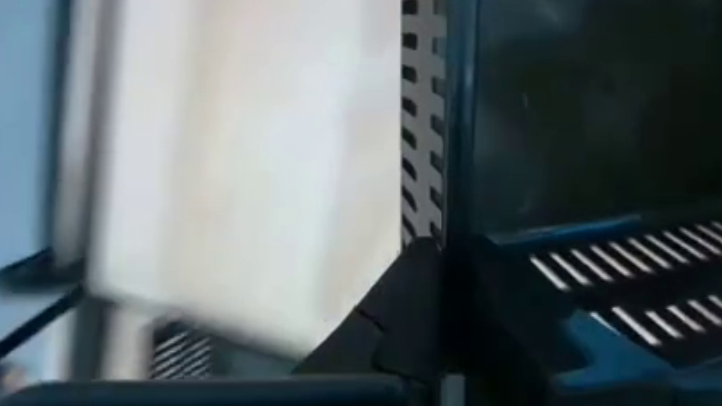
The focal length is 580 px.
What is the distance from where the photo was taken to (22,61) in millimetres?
1395

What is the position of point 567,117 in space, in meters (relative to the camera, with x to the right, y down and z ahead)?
(0.067, -0.028, 0.182)

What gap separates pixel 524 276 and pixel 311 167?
20.5 centimetres

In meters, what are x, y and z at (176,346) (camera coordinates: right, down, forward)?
(-0.103, 0.080, 0.335)

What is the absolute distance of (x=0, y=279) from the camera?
38.0cm

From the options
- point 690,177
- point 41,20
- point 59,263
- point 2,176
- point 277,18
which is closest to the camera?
point 690,177

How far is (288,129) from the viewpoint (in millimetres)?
282

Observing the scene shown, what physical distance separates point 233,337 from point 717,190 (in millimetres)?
245

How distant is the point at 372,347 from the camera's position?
6.6 cm

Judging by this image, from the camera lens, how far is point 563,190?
188 mm

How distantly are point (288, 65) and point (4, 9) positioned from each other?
142.0 cm

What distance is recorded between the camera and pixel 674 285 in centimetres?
16.4

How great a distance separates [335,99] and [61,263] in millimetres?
206

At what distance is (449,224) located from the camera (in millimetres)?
99

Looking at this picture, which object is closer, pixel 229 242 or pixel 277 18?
pixel 277 18

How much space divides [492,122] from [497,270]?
9.7cm

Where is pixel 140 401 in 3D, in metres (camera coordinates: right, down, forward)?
(-0.013, 0.012, 0.037)

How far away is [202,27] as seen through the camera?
11.03 inches

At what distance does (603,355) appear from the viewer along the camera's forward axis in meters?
0.06

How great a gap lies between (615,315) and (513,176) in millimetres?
52

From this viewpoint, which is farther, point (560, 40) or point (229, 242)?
point (229, 242)

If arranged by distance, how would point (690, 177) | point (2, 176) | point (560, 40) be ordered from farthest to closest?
point (2, 176) → point (690, 177) → point (560, 40)

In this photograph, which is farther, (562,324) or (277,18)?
(277,18)
